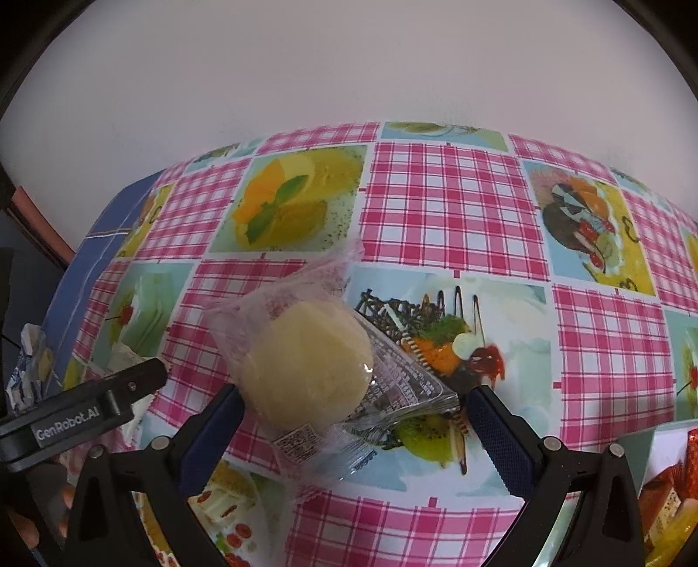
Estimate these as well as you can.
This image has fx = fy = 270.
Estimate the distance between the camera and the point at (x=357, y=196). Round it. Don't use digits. Seventeen centimetres
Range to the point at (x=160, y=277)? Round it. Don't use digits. Nineteen centimetres
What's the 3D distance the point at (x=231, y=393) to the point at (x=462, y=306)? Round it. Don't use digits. Twelve centimetres
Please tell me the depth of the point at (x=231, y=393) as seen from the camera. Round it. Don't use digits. Ten centimetres
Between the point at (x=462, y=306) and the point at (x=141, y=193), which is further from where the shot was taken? The point at (x=141, y=193)
